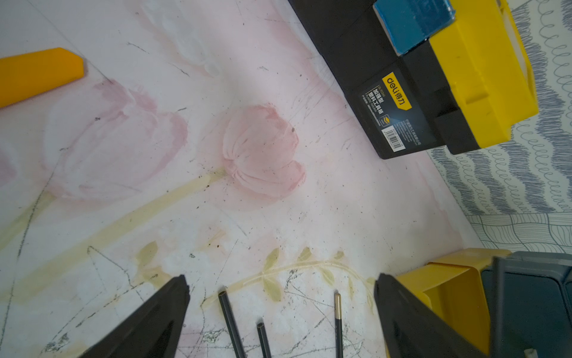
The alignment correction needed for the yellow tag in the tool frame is 153 mm to the right and 67 mm up.
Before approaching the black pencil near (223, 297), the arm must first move 52 mm to the left and 85 mm down.
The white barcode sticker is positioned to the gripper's right.
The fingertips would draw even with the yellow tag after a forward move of 239 mm.
